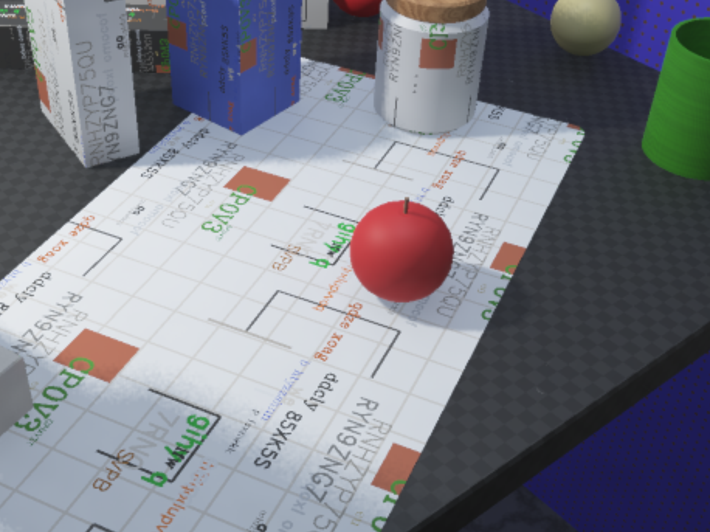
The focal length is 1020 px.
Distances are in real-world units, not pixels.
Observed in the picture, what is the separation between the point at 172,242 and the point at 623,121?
1.194 feet

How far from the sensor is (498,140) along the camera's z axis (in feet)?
2.471

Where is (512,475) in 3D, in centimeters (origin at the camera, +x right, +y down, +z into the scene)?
(8.0, 10.7, 52.2)

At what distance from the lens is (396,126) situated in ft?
2.463

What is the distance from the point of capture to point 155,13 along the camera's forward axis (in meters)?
0.808

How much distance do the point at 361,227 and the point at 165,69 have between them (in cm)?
30.3

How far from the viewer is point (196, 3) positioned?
2.298 feet

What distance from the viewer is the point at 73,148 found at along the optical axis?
709 mm

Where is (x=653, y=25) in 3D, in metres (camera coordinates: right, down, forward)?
(0.304, -0.245, 1.052)

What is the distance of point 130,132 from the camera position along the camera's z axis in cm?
70.2

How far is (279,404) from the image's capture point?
1.756 ft

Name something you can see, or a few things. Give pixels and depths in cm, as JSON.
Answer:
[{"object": "jar", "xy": [430, 48], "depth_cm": 70.4}, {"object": "box", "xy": [78, 19], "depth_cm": 63.2}]

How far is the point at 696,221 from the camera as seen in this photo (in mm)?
686
